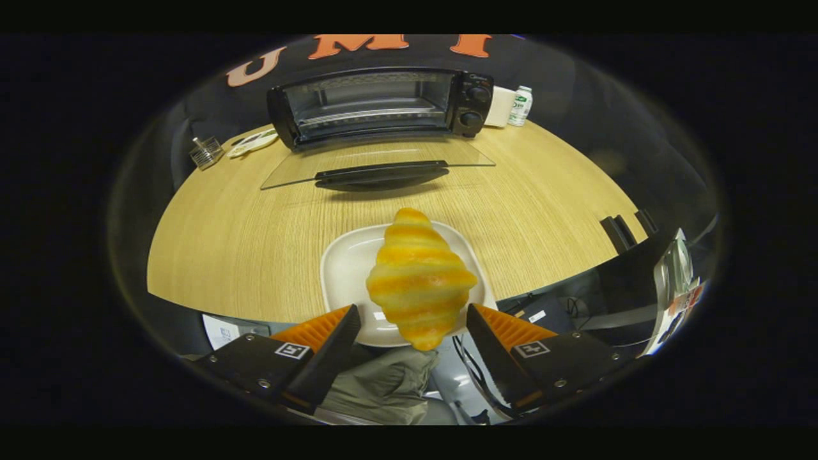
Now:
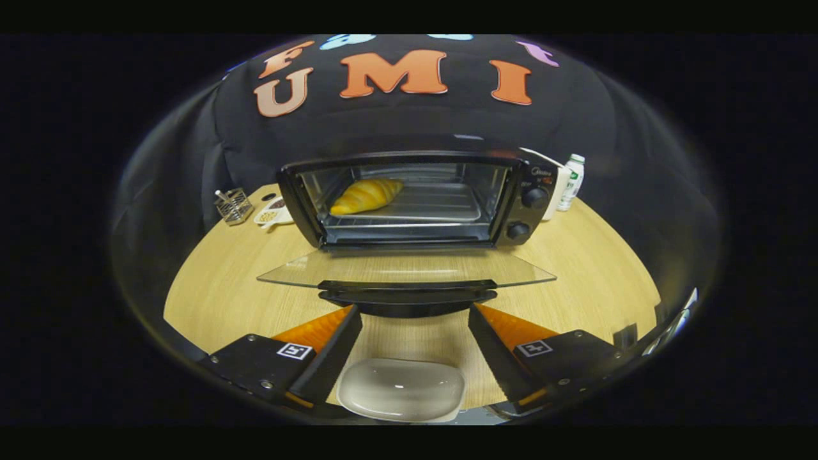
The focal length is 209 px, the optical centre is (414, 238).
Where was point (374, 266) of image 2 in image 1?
[346, 150]
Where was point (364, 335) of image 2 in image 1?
[344, 198]
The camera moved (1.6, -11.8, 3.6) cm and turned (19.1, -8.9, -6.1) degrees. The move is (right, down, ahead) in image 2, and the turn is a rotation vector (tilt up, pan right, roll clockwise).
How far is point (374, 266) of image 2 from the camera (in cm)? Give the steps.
Same point in image 1: (346, 150)
Lens distortion: too large to triangulate
Depth ≈ 33.3 cm
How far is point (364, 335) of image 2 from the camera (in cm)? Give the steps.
Same point in image 1: (344, 198)
Lens distortion: too large to triangulate
Depth ≈ 23.0 cm
